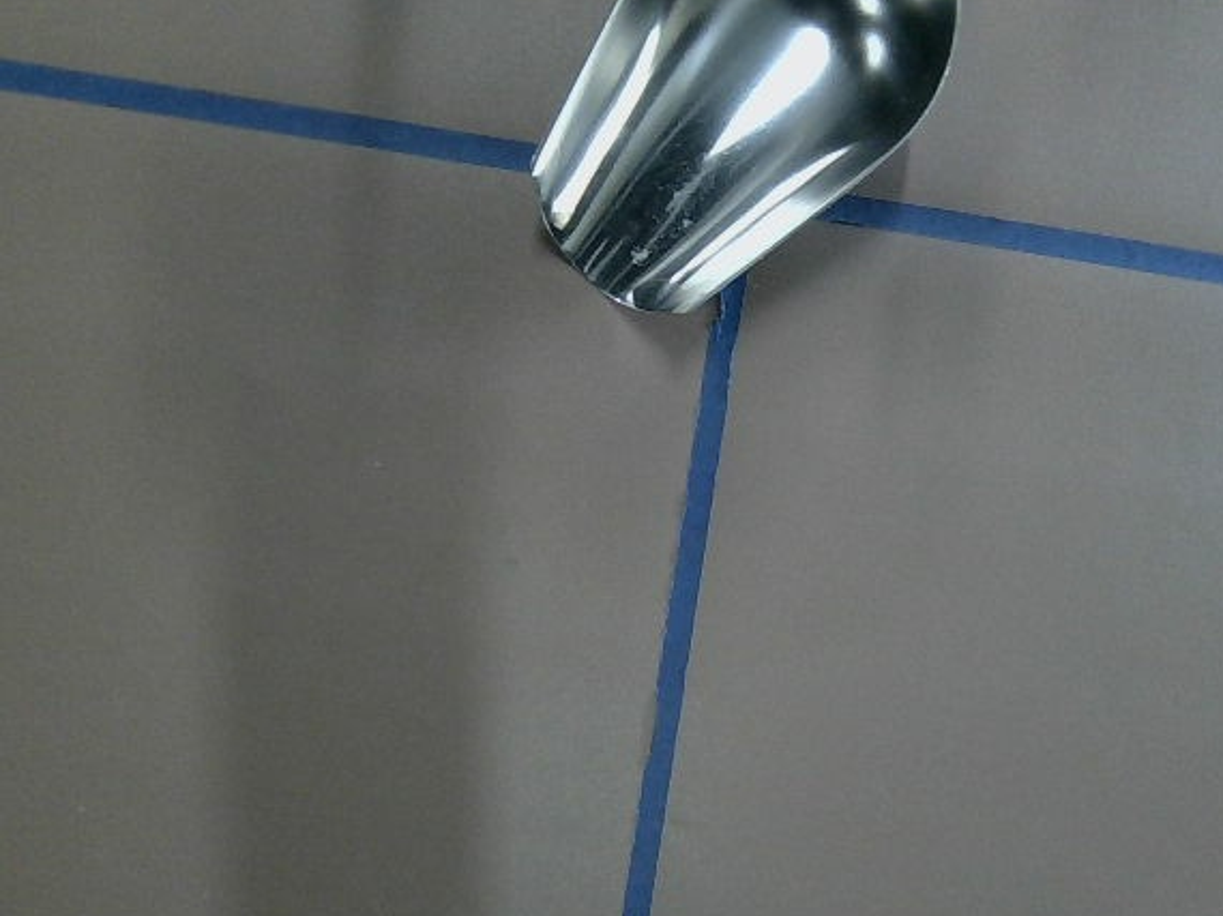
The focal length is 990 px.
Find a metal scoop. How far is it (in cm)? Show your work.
Position in the image: (732, 104)
Edge pixels: (543, 145), (897, 145)
Size in the image = 897 - 543 = 354 px
Real size ~ 11.3 cm
Distance = focal length * real size / size in the image = 990 * 11.3 / 354 = 31.6 cm
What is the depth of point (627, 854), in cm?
36.3
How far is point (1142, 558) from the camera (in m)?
0.36
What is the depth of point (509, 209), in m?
0.34
